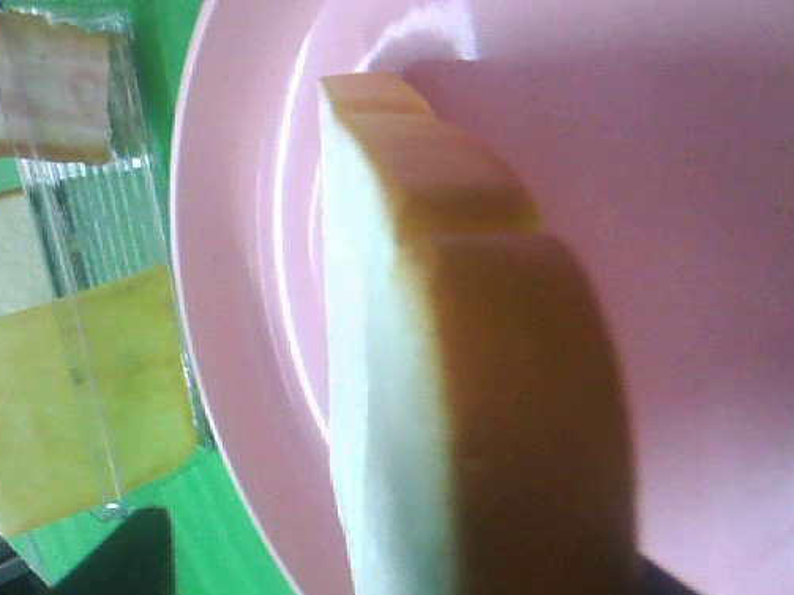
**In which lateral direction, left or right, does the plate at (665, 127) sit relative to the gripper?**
Right, as far as I can tell.

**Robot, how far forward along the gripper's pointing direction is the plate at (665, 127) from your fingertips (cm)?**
3.7cm from the fingertips.

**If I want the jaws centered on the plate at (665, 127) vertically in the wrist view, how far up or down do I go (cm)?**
It's 6.0cm up.

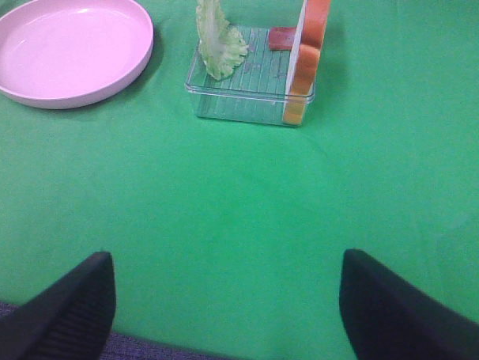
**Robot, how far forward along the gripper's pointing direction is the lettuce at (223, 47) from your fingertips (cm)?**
40.4cm from the fingertips.

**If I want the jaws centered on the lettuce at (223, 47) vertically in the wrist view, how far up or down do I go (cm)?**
It's 4.7cm up.

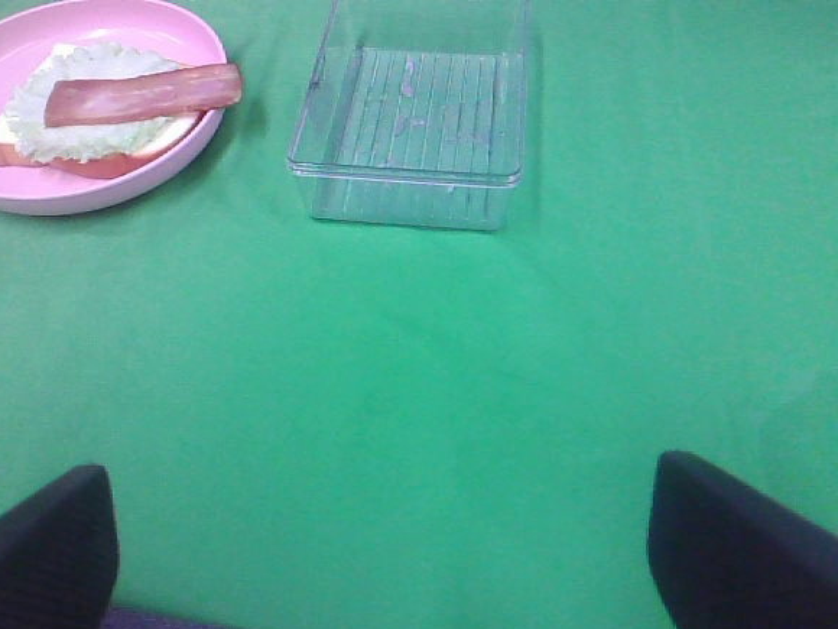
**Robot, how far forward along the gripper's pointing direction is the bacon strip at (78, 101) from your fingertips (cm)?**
35.8cm from the fingertips.

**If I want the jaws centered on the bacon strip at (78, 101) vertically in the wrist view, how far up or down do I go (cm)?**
It's 3.9cm up.

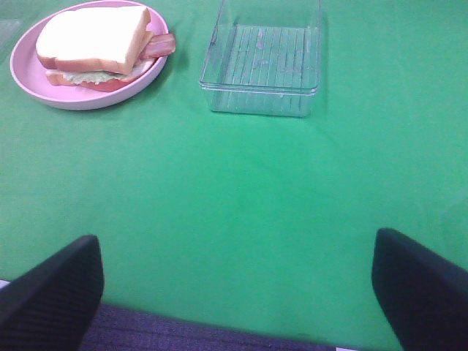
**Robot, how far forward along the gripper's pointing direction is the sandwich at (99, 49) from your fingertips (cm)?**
35.4cm from the fingertips.

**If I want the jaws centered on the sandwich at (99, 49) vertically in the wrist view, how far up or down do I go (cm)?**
It's 4.2cm up.

